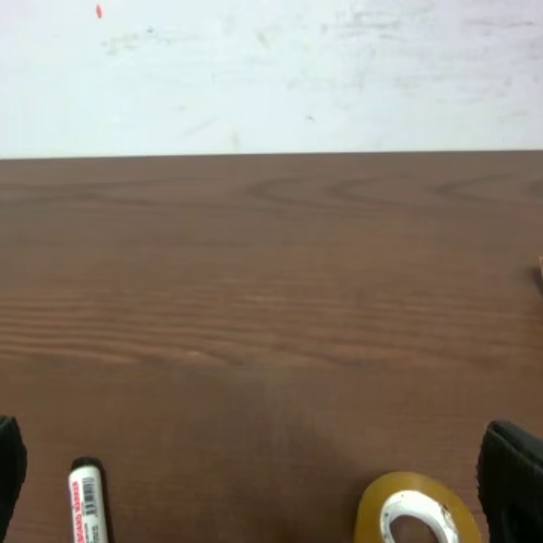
Question: Should someone push the tape roll rightward, as the camera sees it, to bring it within the gripper's reach?
Answer: no

Question: Does the right half of the photo contain more or less of the tape roll than the left half?
Answer: more

